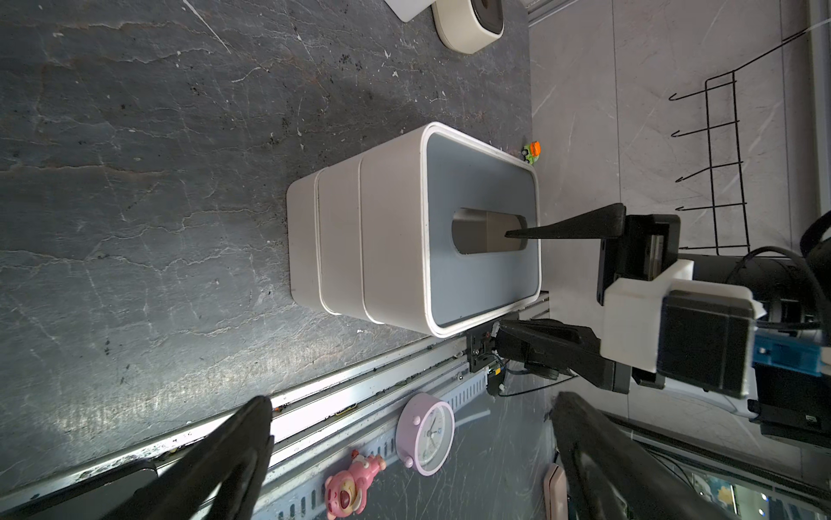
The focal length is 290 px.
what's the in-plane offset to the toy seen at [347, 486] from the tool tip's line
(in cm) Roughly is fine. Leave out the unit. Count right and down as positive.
-7, 24
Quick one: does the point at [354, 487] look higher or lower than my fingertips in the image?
lower
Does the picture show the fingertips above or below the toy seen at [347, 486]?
above
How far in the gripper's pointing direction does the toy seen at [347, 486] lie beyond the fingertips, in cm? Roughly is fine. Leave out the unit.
10
